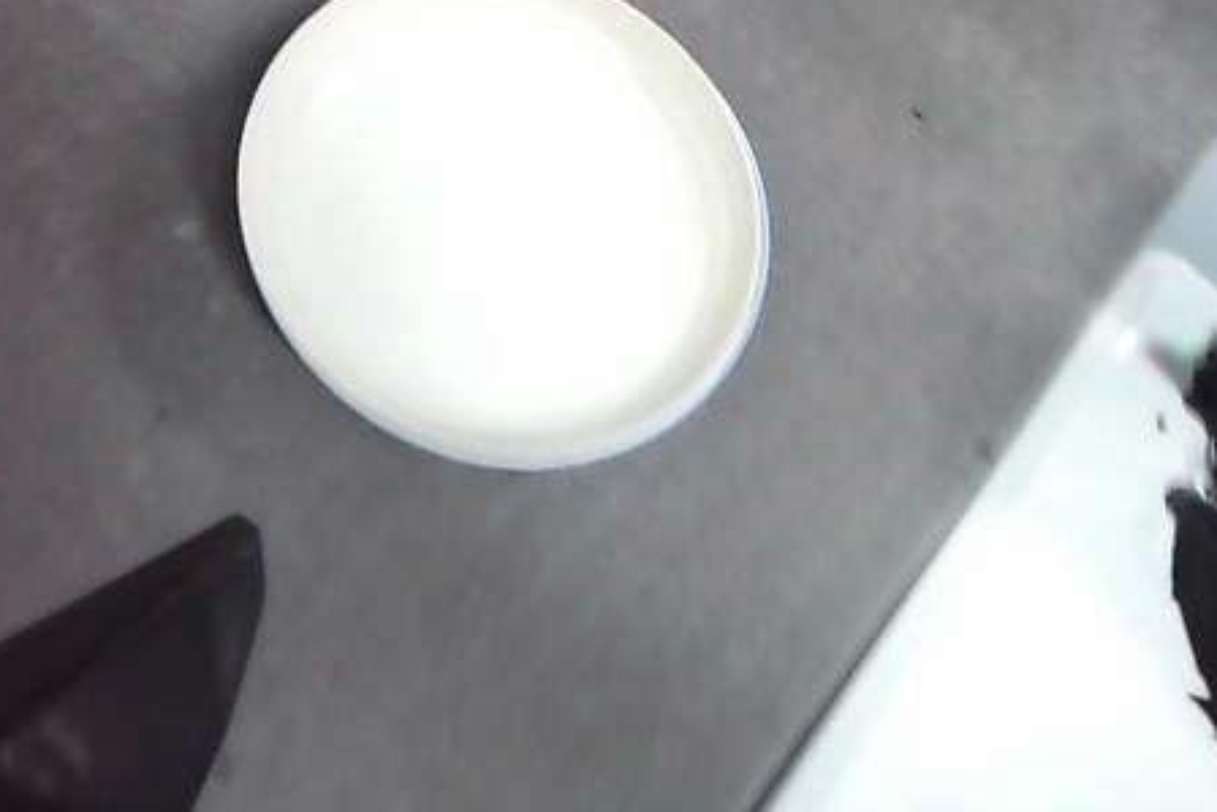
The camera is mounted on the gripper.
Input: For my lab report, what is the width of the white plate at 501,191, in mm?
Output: About 207 millimetres
